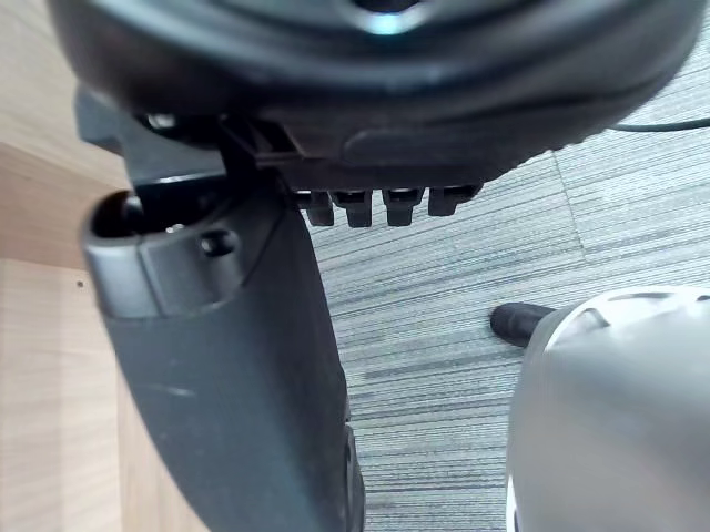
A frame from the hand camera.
Input: Estimate how far from the lens the carpet floor at column 444, row 309 is.
[1] 27.6 cm
[2] 13.0 cm
[3] 6.1 cm
[4] 58.8 cm
Output: 4
Input: 4 cm — is the point at column 294, row 476 closer than that to the camera?
[1] No
[2] Yes
Output: 1
Input: Guess how far the point at column 598, row 464 is from the lens.
[1] 7.3 cm
[2] 13.0 cm
Output: 2
Input: How far into the scene is the point at column 661, row 492, counting from the camera?
[1] 11.0 cm
[2] 7.7 cm
Output: 1
Input: Tell me how far it is between the carpet floor at column 444, row 309 and the point at column 123, row 415.
[1] 67.4 cm
[2] 96.4 cm
Output: 1
Input: Camera distance of the point at column 294, row 380?
[1] 12.0 cm
[2] 6.2 cm
Output: 2
Input: What is the distance between the camera and the point at column 123, row 415?
[1] 350.0 cm
[2] 68.0 cm
[3] 202.7 cm
[4] 117.4 cm
Output: 2
Input: Find which of the point at column 350, row 285 and the point at column 597, row 273 lies farther from the camera.
[1] the point at column 597, row 273
[2] the point at column 350, row 285
Output: 2
